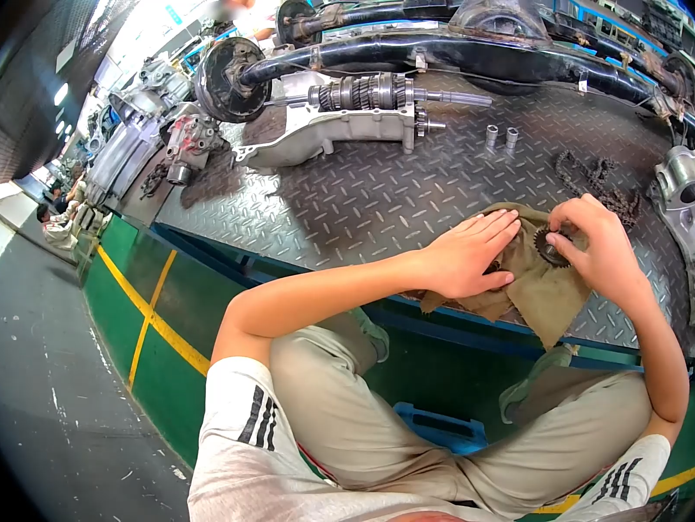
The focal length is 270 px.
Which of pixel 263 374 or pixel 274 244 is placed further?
pixel 274 244

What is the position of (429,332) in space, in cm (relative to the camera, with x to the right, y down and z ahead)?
(24.0, 21.2, 74.6)

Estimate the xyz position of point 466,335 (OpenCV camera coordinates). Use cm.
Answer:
(34.6, 21.8, 70.4)

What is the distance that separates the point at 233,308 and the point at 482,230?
36.4cm

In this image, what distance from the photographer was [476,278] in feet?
0.98

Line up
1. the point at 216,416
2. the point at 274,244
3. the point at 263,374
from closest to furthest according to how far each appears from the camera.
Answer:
1. the point at 216,416
2. the point at 263,374
3. the point at 274,244

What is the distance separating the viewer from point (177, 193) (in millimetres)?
658

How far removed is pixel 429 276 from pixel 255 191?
424 millimetres

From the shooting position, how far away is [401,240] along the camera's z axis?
387mm

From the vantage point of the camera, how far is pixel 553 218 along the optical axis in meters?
0.24

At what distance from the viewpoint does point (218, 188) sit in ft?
1.94

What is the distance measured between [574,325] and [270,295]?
0.41 m

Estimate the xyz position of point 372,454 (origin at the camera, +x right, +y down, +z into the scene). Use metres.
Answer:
(0.037, 0.326, 0.363)

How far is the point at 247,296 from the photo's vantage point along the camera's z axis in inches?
13.69

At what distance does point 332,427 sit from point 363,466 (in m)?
0.11

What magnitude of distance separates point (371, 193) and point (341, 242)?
102mm

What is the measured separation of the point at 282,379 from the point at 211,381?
0.10 m

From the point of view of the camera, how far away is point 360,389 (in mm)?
383

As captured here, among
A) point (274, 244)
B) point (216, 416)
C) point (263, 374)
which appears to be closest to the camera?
point (216, 416)

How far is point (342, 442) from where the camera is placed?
0.34 m

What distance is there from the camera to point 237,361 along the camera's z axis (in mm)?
287
